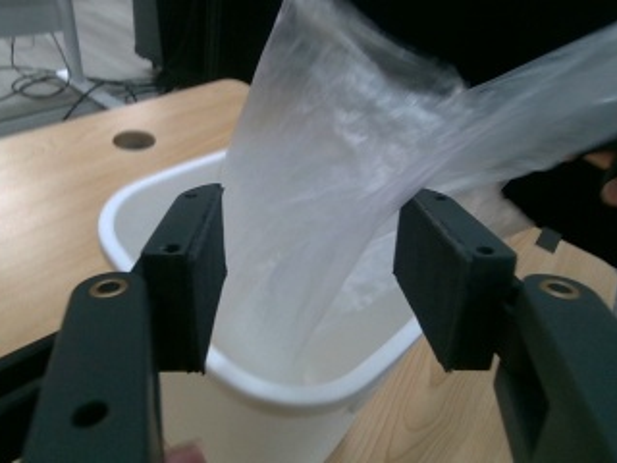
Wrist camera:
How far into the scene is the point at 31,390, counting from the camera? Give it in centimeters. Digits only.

6.4

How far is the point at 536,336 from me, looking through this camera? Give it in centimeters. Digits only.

6.6

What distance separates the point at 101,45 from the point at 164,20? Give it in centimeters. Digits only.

84.4

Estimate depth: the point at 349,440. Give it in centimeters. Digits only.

26.7

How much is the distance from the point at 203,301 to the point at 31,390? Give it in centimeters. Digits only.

3.2

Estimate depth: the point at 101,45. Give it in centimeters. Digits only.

224.2

